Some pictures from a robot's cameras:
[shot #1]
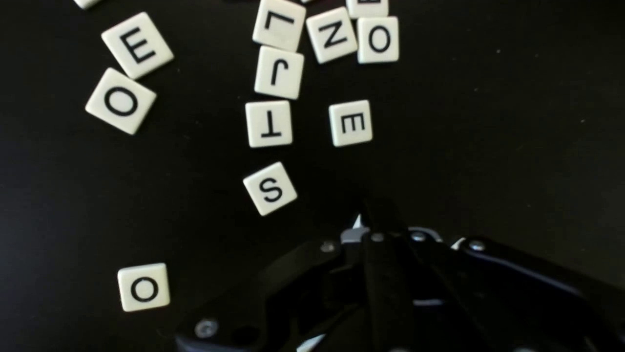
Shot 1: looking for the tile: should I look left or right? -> Left
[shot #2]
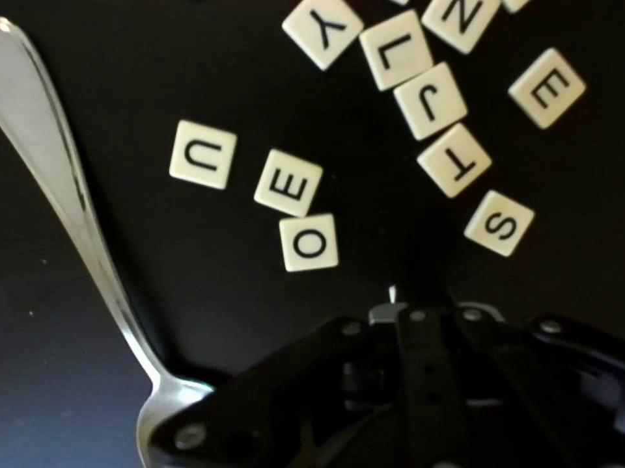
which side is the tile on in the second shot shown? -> Right
